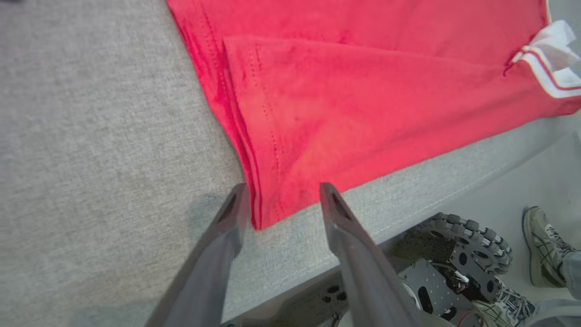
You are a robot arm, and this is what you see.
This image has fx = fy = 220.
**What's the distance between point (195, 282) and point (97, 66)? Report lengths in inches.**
about 4.3 in

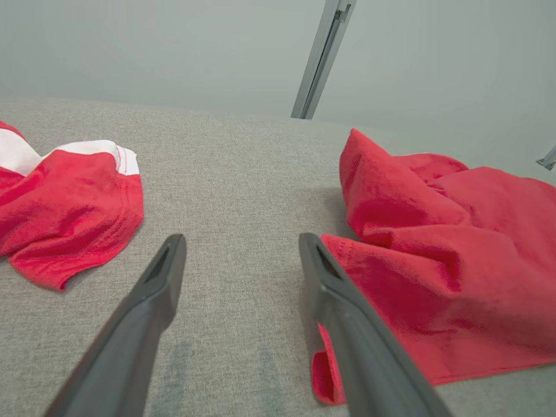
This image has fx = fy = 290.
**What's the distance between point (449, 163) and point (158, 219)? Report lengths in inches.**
about 11.6 in

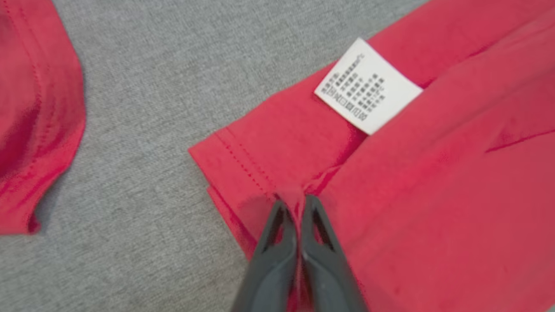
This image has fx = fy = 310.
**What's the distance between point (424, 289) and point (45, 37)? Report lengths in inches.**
about 7.3 in

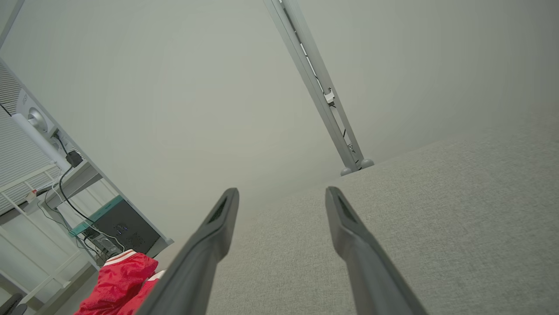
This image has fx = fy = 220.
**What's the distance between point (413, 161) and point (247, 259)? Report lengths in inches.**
about 13.0 in

